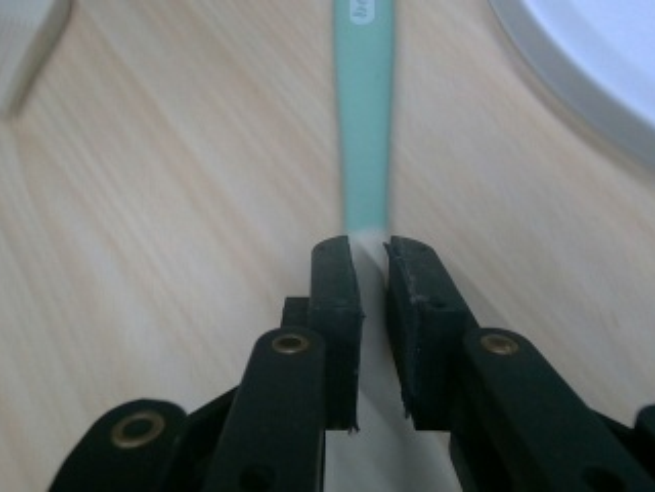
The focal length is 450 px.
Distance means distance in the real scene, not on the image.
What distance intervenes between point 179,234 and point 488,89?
0.312 feet

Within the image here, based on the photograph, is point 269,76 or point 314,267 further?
point 269,76

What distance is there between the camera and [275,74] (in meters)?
0.131

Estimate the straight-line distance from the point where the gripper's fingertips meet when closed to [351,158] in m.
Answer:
0.031

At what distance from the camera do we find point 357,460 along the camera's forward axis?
0.320 ft

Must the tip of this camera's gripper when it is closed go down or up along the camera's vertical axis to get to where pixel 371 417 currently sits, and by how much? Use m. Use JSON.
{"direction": "down", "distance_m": 0.029}

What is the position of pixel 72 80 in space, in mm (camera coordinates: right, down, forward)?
(-79, -51, 138)

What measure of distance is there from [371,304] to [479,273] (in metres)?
0.034

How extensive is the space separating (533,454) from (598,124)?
98mm

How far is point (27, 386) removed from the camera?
0.117 metres

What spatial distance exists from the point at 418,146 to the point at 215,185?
57 millimetres

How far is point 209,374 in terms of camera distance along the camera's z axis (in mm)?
113

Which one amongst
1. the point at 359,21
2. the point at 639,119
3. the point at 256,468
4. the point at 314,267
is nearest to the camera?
the point at 256,468

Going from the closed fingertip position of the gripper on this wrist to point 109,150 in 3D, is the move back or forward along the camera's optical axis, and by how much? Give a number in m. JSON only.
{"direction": "forward", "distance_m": 0.019}

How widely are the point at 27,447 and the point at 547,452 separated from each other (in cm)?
12.3

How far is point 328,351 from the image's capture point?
7.6 centimetres

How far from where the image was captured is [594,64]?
11.1cm

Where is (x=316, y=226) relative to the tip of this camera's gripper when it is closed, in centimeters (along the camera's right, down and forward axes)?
(-1.3, -1.2, 0.7)

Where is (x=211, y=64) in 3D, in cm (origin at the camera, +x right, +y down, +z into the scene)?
(-3.5, -5.5, 13.4)

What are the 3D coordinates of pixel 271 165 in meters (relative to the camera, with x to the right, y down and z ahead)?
(-0.016, -0.023, 0.125)

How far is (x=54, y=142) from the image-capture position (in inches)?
5.26

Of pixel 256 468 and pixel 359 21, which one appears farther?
pixel 359 21

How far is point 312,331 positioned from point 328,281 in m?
0.011

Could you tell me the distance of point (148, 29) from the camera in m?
0.140

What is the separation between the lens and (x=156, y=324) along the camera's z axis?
0.385 ft

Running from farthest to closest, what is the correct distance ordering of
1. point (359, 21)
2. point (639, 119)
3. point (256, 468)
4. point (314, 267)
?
point (359, 21) > point (639, 119) > point (314, 267) > point (256, 468)

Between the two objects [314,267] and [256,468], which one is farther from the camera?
[314,267]
